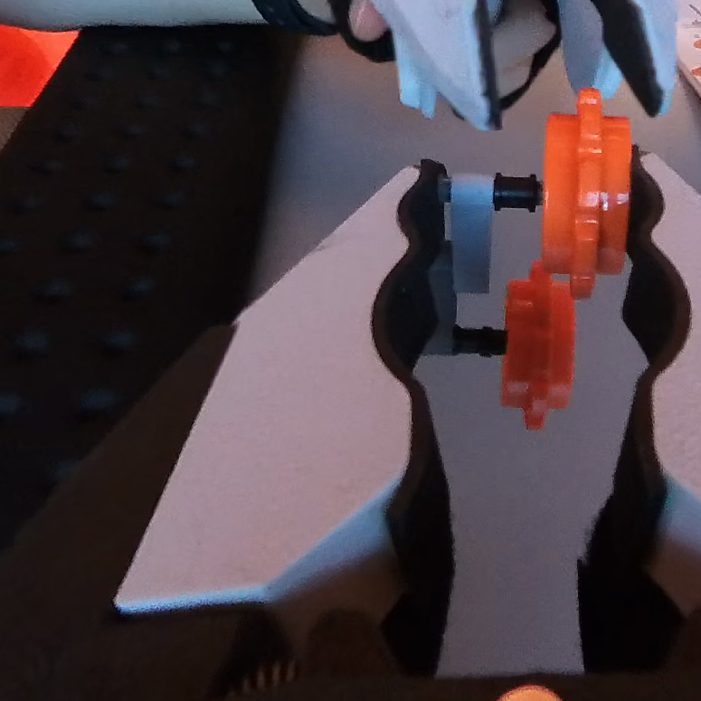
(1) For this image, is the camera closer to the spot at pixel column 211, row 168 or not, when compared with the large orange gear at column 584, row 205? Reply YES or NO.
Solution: NO
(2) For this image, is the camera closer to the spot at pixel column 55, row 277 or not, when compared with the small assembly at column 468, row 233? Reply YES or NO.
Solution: NO
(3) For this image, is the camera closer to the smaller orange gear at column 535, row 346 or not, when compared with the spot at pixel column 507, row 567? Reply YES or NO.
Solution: YES
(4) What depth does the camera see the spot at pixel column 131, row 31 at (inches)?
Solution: approx. 13.9in
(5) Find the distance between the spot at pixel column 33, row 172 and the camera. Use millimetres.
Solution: approx. 298mm
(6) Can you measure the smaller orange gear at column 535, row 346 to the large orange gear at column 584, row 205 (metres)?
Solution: approx. 0.041m
